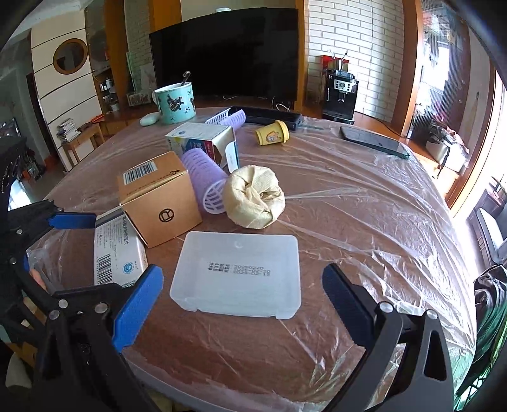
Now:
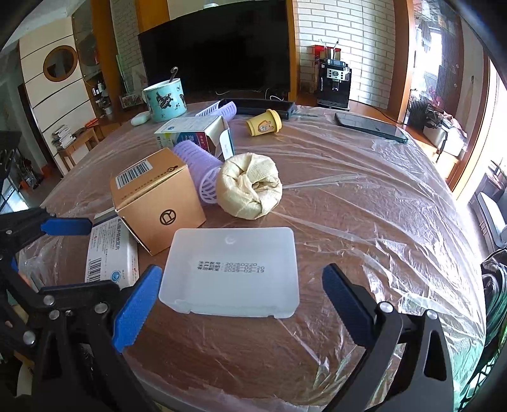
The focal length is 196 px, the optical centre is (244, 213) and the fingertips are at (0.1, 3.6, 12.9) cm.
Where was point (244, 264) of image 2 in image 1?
[251, 267]
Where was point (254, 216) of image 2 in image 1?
[263, 225]
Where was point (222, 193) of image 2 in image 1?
[234, 207]
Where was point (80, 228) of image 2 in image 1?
[86, 222]
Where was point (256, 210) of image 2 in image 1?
[267, 219]
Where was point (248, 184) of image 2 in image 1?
[256, 195]
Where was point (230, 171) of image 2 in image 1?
[238, 185]
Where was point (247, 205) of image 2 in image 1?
[260, 216]
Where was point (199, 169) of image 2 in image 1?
[205, 179]
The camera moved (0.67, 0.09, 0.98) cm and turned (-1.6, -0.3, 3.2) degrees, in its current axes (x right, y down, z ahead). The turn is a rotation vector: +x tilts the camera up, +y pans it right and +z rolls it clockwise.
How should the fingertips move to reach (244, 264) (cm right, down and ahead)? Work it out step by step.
Same point in image 1: (251, 267)
Lens distortion: small
Corrected for the turn = (251, 267) rotated by (1.6, 0.3, -3.2) degrees = (255, 261)
Shift in x = 255 - 244 = 11 px
Pixels from centre = 255 - 244 = 11 px
Depth = (focal length * move right - pixels from centre * move ahead) / shift = (196 * 0.67 - 11 * 0.98) / 11 = (131.32 - 10.78) / 11 = 120.54 / 11 = 11.0 cm
Right of the camera = (x - centre x) * depth / focal length = (244 - 244) * 11.0 / 196 = 0.0 cm
Down from the camera = (y - centre y) * depth / focal length = (264 - 213) * 11.0 / 196 = 2.9 cm
From the fingertips = (right, down, depth) - fingertips = (0.0, 2.9, 11.0) - (0.1, 3.6, 12.9) = (-0.1, -0.7, -1.9) cm
Would the fingertips close on that exact spot? maybe
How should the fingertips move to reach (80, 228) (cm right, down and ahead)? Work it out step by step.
Same point in image 1: (86, 222)
Lens distortion: too large to triangulate
Estimated depth: about 14.5 cm
Right of the camera: about -16.5 cm
Down from the camera: about 1.5 cm
From the fingertips = (right, down, depth) - fingertips = (-16.5, 1.5, 14.5) - (0.1, 3.6, 12.9) = (-16.6, -2.1, 1.6) cm
Would the fingertips close on that exact spot? no
